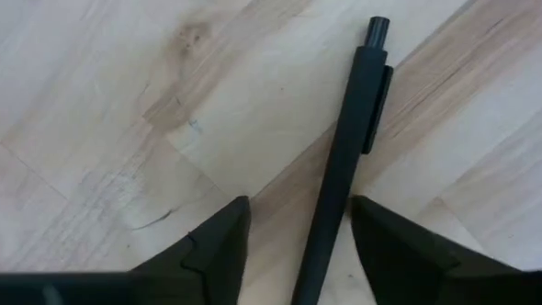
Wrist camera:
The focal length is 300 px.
point-to-point distance the surface at <444, 73>–the surface at <156, 229> (cm):
11
camera range to the surface at <429, 150> (cm):
10
range to the surface at <253, 62> (cm):
9
the surface at <511, 62> distance to camera (cm):
9
measured depth of the surface at <156, 229> (cm):
10
range to the surface at <141, 154> (cm):
10
